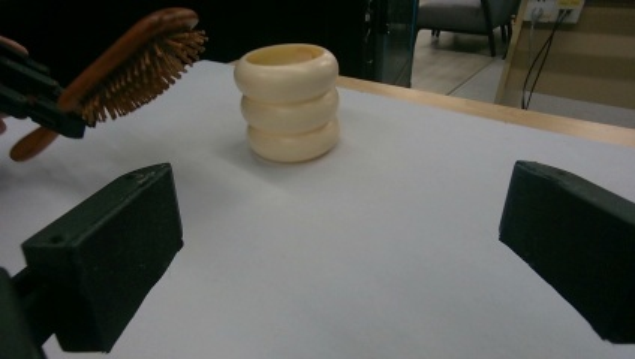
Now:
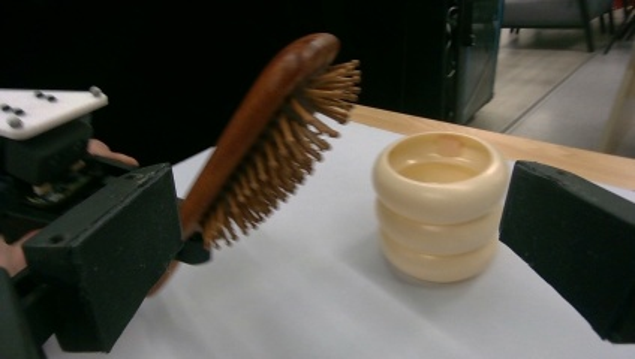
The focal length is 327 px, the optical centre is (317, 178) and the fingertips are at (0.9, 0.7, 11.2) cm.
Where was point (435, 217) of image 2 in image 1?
[279, 95]
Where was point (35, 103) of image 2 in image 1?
out of view
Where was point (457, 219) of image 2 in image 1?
[298, 95]
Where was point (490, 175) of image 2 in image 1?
[321, 62]
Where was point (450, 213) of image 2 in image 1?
[290, 89]
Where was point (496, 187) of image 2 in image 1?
[326, 70]
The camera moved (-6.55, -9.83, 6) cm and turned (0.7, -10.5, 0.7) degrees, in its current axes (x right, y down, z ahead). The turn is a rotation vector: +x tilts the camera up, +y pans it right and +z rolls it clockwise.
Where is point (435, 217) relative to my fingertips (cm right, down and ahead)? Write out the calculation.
Match in image 1: (279, 95)
Lens distortion: small
With the camera's turn undone = (279, 95) rotated by (-0.7, 10.5, -0.7) degrees = (338, 100)
Shift in y = 100 - 217 = -117 px
Pixels from centre = 100 - 178 = -78 px
Depth = (focal length * move down - pixels from centre * move ahead) / shift = (327 * (-9.83) - (-78) * 6) / (-117) = (-3214.41 - (-468)) / (-117) = -2746.41 / (-117) = 23.5 cm
Right of the camera = (x - centre x) * depth / focal length = (435 - 317) * 23.5 / 327 = 8.5 cm
Down from the camera = (y - centre y) * depth / focal length = (217 - 178) * 23.5 / 327 = 2.8 cm
Offset = (right, down, depth) - fingertips = (8.5, 2.8, 23.5) - (0.9, 0.7, 11.2) = (7.6, 2.1, 12.3) cm
Between the fingers? no
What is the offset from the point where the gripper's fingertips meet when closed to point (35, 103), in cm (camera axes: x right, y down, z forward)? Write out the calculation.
Match in image 1: out of view, so can't triangulate
Depth ≈ 19.4 cm
Right of the camera ≈ -16.9 cm
Down from the camera ≈ -4.5 cm
Offset = (right, down, depth) - fingertips = (-16.9, -4.5, 19.4) - (0.9, 0.7, 11.2) = (-17.8, -5.2, 8.2) cm
Between the fingers? no
